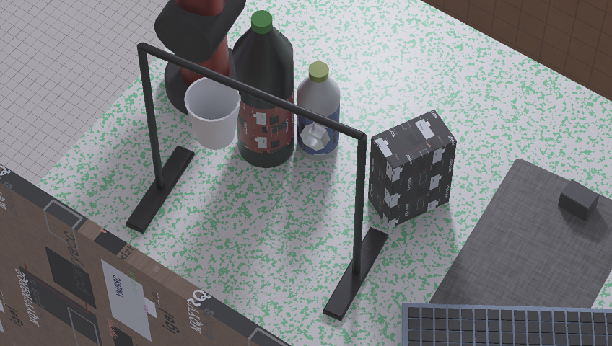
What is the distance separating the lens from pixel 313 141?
220.9cm

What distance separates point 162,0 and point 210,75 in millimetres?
1400

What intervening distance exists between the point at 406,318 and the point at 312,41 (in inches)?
21.08

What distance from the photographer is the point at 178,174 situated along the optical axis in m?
2.548

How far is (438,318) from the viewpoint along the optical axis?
94.67 inches

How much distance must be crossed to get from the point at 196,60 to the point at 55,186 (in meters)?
0.293

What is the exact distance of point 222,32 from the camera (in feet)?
8.127

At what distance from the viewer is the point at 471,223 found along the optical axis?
2511mm

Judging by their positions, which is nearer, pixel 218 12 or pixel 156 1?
pixel 218 12

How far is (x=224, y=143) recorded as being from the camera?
7.418 feet

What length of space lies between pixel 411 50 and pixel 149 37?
3.192 ft

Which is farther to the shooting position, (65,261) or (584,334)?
(584,334)

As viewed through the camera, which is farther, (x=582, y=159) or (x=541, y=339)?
(x=582, y=159)

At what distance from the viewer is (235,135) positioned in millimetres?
2601

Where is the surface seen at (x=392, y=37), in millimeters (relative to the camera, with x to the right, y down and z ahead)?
(141, -221, 2709)

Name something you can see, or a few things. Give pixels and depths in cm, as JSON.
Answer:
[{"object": "cup", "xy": [213, 112], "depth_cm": 228.7}]

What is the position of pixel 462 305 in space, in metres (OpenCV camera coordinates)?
(0.226, 0.192, 2.418)

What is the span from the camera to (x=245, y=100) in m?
2.435
